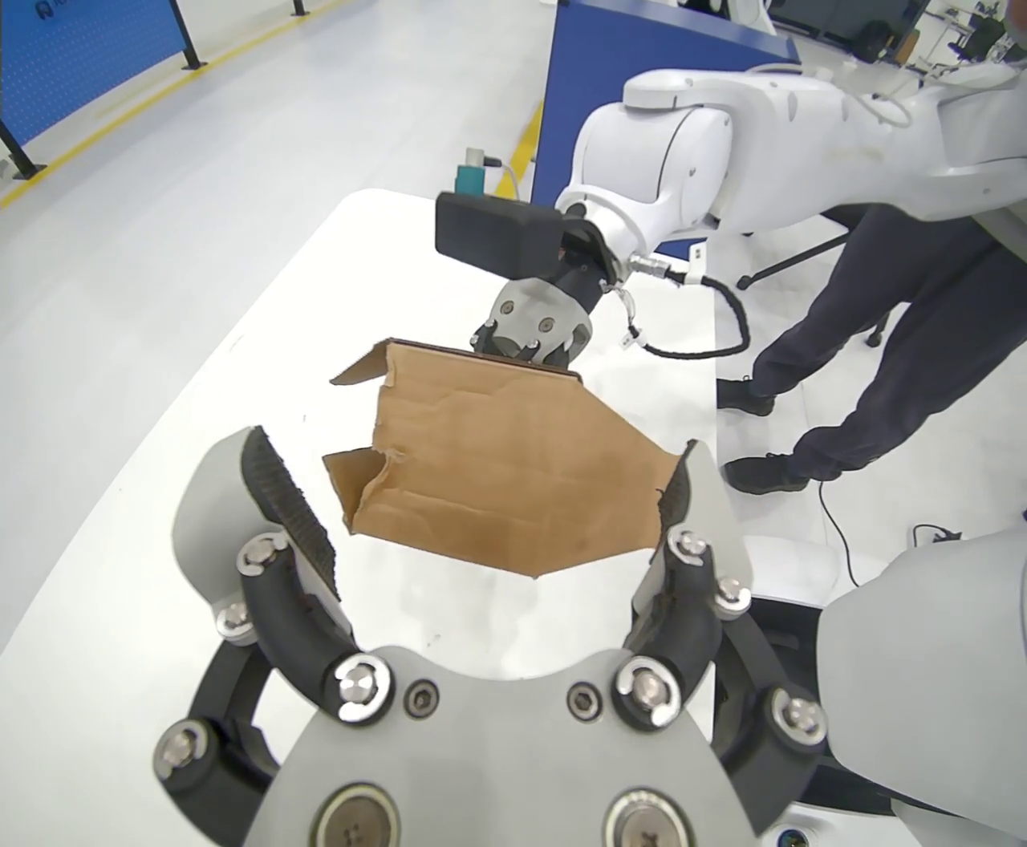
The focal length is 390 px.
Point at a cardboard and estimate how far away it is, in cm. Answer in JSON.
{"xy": [497, 463], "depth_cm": 14.7}
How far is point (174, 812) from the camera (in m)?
0.245
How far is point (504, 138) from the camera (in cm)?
213.4
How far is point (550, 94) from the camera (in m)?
1.084
